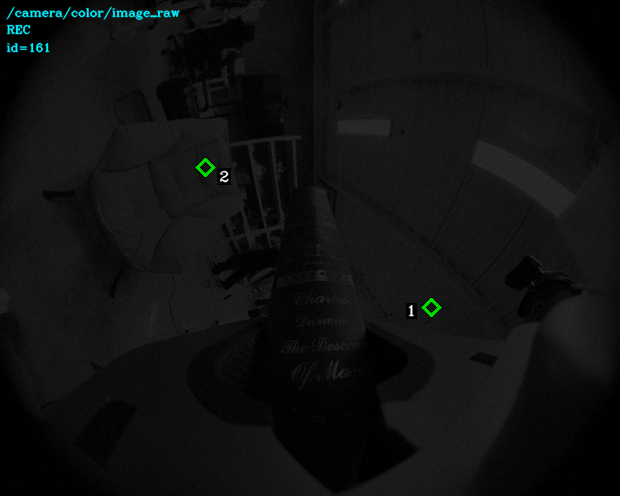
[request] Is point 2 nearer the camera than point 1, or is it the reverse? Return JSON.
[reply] {"result": "point 2"}
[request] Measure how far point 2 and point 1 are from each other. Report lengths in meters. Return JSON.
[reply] {"result_m": 2.98}
